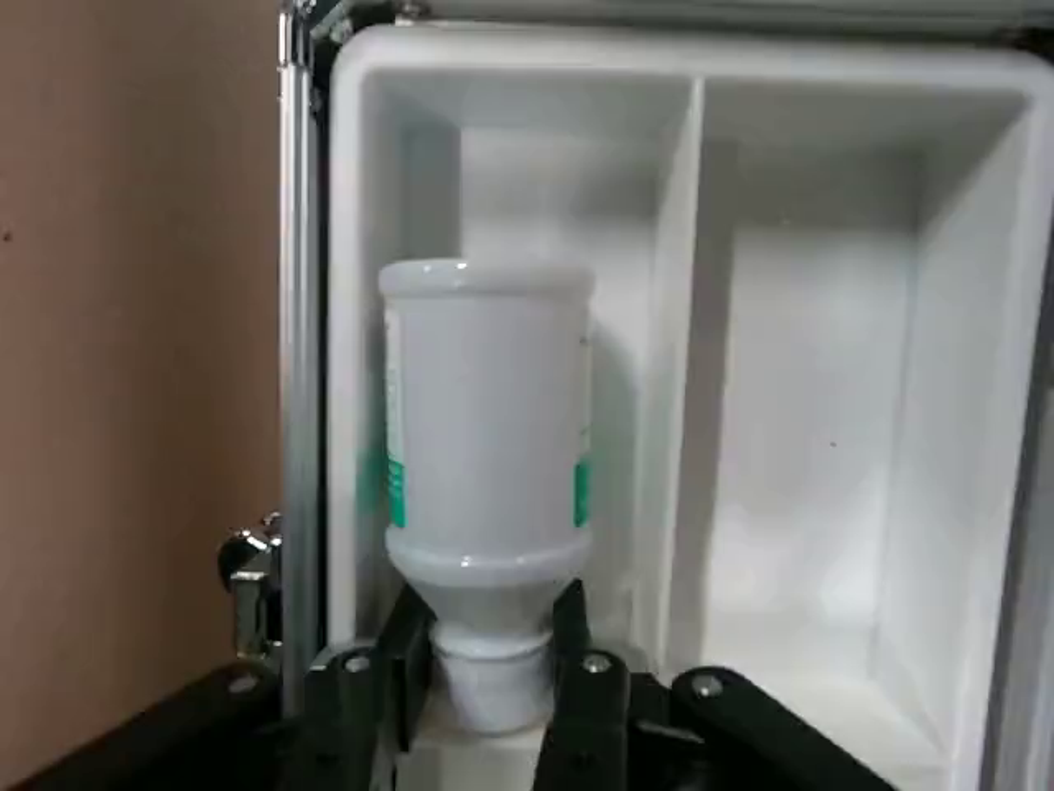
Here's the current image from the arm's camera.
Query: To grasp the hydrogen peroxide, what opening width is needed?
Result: 4.1 cm
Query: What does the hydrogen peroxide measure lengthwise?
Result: 9.4 cm
